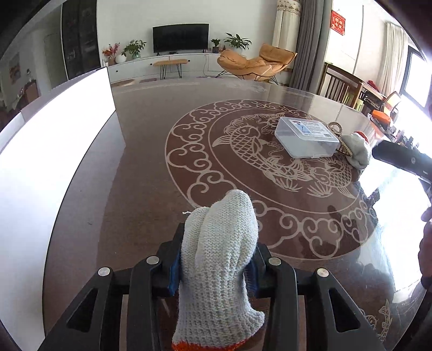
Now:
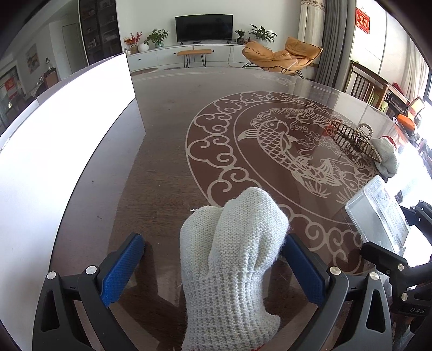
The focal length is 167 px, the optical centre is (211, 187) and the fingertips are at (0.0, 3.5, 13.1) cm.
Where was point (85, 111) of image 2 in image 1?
[71, 126]
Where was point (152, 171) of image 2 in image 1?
[135, 178]
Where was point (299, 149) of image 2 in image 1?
[270, 151]
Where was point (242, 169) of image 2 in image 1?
[217, 172]
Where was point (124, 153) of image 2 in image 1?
[108, 163]
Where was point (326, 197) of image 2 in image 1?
[298, 191]
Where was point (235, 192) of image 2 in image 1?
[214, 193]
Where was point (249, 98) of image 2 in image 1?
[223, 107]
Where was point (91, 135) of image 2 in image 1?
[77, 148]
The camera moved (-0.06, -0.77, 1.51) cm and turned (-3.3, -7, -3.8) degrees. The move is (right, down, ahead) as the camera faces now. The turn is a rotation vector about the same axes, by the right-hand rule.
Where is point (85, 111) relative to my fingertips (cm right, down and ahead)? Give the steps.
Match in image 1: (71, 126)
Lens distortion: too large to triangulate
Depth by eye ≈ 14.6 cm
Right of the camera ≈ -15.4 cm
Down from the camera ≈ -9.3 cm
From the fingertips = (right, down, depth) − fingertips = (-15.4, -9.3, 14.6) − (0.0, 3.5, 13.1) = (-15.4, -12.8, 1.5) cm
Would the fingertips close on that exact spot? no
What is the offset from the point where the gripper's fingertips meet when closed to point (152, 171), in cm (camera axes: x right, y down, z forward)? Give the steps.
Match in image 1: (135, 178)
Lens distortion: small
With the camera's turn undone = (135, 178) rotated by (3.3, 7, 3.8) degrees = (159, 165)
Parallax in x = 159 − 152 = 7 px, too small to triangulate
Depth by eye ≈ 15.7 cm
Right of the camera ≈ -5.8 cm
Down from the camera ≈ -1.6 cm
From the fingertips = (right, down, depth) − fingertips = (-5.8, -1.6, 15.7) − (0.0, 3.5, 13.1) = (-5.8, -5.1, 2.6) cm
Would the fingertips close on that exact spot? no
